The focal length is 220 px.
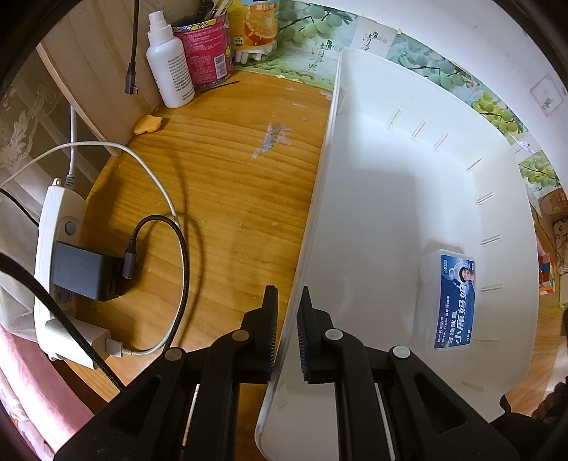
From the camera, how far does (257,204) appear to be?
193mm

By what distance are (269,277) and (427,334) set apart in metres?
0.145

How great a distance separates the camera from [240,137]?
0.213 m

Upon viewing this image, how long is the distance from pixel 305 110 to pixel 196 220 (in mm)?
180

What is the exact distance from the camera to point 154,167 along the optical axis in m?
0.196

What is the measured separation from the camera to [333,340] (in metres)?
0.072

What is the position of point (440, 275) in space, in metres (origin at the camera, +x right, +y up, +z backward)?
(0.129, -0.032, -0.143)

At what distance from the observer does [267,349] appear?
7.2cm

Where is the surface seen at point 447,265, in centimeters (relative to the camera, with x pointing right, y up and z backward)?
(13.8, -2.5, -14.5)

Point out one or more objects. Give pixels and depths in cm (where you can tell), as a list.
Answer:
- white spray bottle (168, 60)
- dental floss box (448, 301): 13.6 cm
- power strip (48, 227)
- white plastic bin (408, 184): 20.1 cm
- black charger (85, 271)

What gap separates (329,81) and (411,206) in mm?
212

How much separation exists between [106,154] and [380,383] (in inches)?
12.87

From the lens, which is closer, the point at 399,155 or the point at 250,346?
the point at 250,346

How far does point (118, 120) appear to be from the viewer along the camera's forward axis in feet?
0.558

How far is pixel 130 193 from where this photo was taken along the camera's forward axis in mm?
186

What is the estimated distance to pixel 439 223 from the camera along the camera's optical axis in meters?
0.193

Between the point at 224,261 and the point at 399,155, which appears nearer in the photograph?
the point at 224,261

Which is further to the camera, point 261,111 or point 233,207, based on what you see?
point 261,111
